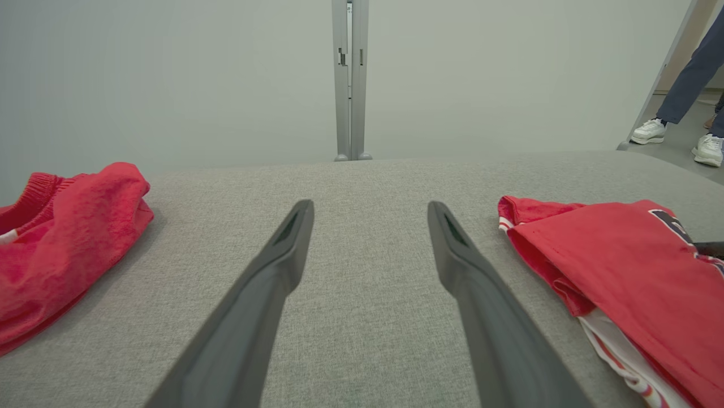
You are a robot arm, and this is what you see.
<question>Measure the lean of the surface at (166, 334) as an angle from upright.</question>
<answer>Around 90°.</answer>
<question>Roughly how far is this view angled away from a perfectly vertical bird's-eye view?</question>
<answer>Around 54°.</answer>
